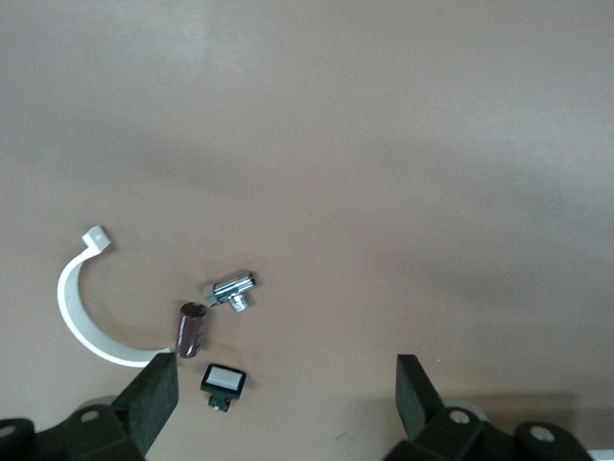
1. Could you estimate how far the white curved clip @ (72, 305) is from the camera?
That's 448 mm.
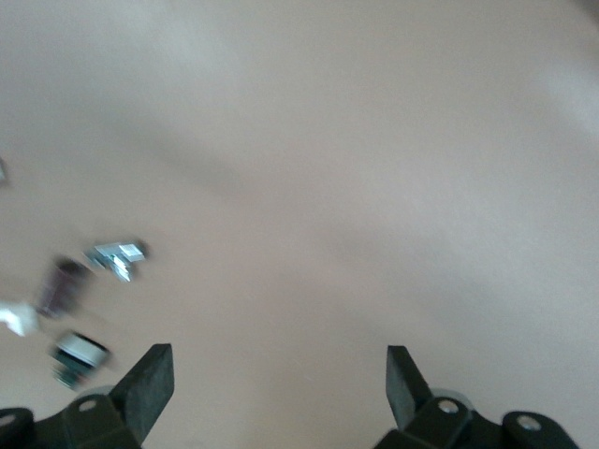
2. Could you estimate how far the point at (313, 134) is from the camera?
That's 380 mm.
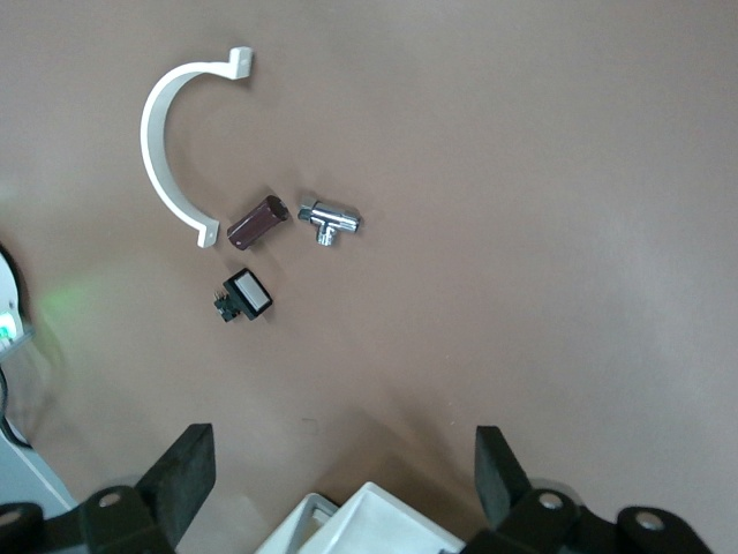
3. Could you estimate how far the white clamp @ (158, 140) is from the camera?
That's 457 mm.
